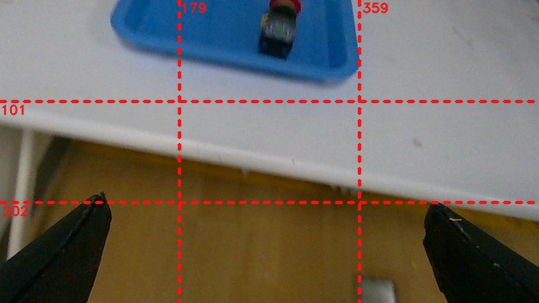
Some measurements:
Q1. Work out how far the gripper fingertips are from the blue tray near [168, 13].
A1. 389 millimeters

